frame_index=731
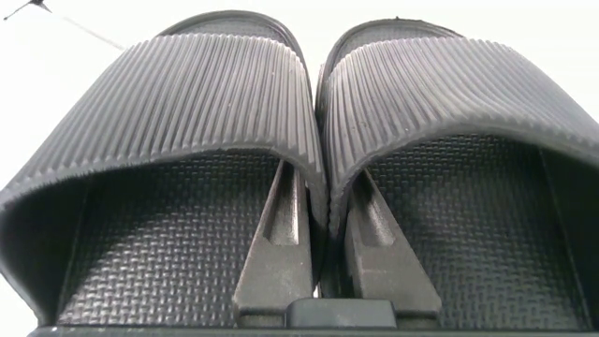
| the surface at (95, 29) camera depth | 0.377 metres |
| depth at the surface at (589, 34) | 0.321 metres |
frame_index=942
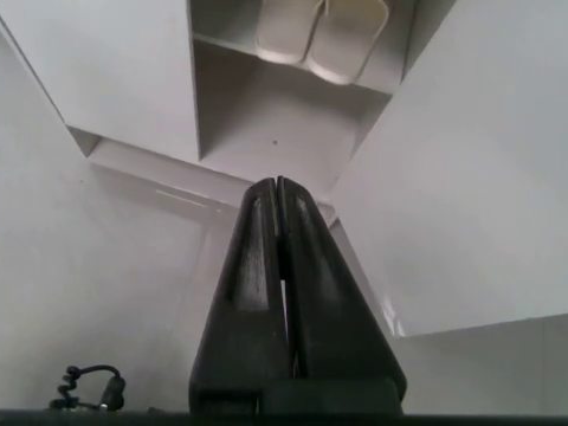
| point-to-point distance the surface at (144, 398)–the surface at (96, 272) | 0.252 metres |
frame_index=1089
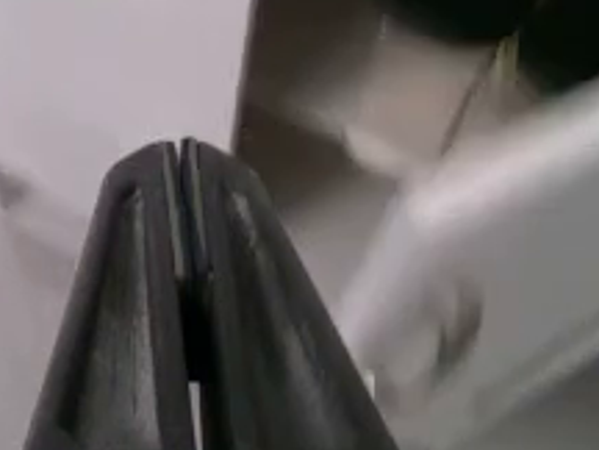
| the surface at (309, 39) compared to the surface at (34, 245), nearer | The surface at (309, 39) |
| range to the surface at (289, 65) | 0.687 metres |
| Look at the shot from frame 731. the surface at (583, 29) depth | 0.322 metres |
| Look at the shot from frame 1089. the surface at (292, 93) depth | 0.682 metres |
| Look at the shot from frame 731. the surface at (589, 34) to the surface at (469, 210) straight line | 0.350 metres |
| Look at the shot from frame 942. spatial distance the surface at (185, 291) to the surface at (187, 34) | 0.464 metres |
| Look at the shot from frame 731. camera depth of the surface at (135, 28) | 0.370 metres |
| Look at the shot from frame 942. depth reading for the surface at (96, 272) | 0.727 metres |
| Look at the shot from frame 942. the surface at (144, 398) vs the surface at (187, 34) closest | The surface at (187, 34) |
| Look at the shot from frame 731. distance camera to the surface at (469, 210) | 0.121 metres |
